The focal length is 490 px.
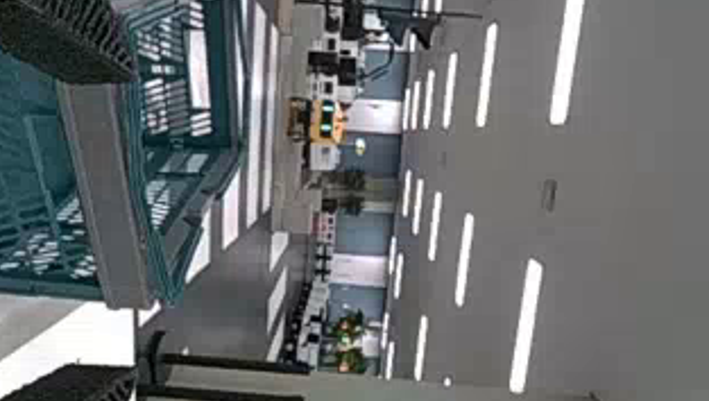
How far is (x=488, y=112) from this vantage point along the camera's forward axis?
247.63 inches

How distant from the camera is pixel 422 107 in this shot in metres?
10.009

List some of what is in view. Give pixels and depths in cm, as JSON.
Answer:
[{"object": "crate", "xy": [105, 193], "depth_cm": 29.4}]

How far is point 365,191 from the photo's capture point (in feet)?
35.900

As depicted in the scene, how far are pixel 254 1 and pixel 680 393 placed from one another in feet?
14.417

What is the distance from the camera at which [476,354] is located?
18.668 feet

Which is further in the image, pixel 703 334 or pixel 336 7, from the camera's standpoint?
pixel 336 7

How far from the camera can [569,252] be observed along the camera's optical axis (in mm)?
3707

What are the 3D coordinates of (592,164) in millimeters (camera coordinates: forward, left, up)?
(3521, -1637, 247)

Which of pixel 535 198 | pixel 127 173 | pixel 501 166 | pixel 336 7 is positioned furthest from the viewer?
pixel 336 7

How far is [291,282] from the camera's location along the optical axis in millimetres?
9466

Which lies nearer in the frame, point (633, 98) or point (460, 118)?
point (633, 98)

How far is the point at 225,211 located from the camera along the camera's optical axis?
4.060m

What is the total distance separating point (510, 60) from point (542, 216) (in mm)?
2087

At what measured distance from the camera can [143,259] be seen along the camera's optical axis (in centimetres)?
32.1

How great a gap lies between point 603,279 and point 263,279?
13.663ft

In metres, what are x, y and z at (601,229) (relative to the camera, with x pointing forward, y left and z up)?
(3.294, -1.599, -0.195)

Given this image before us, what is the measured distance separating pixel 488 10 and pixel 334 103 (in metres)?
2.350
